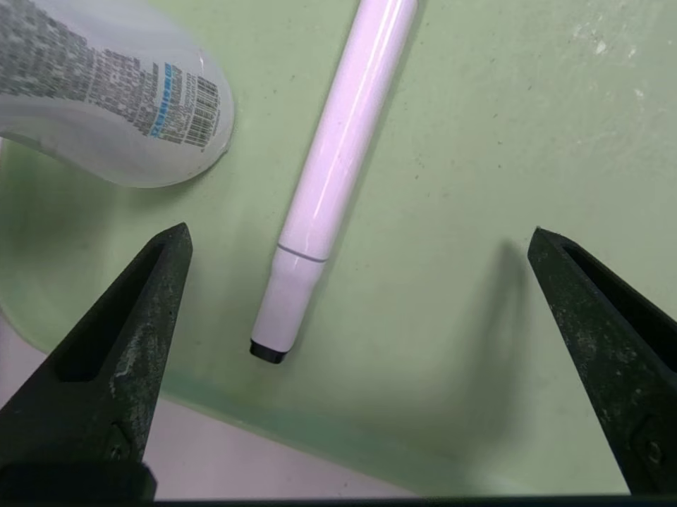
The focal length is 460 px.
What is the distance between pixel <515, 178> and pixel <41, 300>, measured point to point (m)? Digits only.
0.168
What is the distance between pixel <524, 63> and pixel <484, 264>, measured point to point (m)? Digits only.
0.060
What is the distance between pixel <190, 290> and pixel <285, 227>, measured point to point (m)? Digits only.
0.048
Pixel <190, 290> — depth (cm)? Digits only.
15.8
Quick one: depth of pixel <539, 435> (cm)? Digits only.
14.1
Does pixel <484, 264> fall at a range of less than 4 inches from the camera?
no
